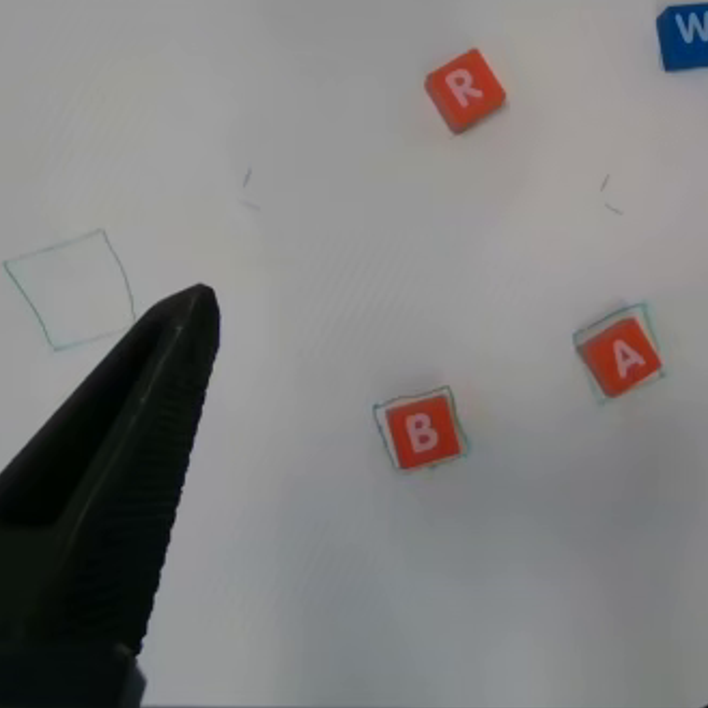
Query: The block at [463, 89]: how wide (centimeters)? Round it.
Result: 3 centimeters
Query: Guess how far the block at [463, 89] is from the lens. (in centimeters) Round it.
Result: 34 centimeters
